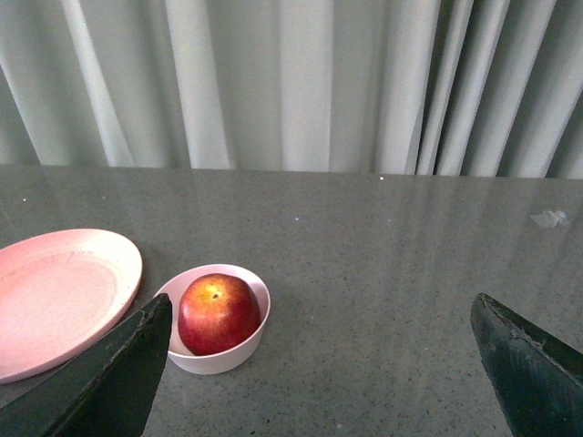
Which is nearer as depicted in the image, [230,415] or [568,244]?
[230,415]

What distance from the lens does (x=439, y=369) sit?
13.91 inches

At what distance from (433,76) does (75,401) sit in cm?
68.3

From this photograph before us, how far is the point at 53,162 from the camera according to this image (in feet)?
2.586

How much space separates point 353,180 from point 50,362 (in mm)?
563

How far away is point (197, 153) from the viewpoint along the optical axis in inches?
29.31

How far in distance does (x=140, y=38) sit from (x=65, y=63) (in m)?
0.174

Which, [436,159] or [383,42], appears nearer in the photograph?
[383,42]

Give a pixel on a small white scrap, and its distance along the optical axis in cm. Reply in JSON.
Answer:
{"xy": [548, 218], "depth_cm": 58.9}

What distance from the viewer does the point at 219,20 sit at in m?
0.613

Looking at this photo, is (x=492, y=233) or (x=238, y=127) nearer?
(x=492, y=233)

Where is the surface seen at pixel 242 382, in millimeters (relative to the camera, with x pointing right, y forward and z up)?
(-47, 343, -152)

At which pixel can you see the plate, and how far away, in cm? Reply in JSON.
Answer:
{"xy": [64, 295], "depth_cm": 44.2}

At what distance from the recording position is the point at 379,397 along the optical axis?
329 mm

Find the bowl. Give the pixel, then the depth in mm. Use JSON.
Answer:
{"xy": [234, 350], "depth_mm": 334}

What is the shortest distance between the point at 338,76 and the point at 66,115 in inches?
22.38

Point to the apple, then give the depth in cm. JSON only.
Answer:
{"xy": [217, 312], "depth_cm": 33.7}

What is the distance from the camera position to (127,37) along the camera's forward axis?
63.3cm

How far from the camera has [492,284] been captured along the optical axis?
0.455 metres

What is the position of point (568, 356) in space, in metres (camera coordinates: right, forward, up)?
(0.057, 0.074, -0.027)

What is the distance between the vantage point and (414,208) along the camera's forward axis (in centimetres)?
62.5
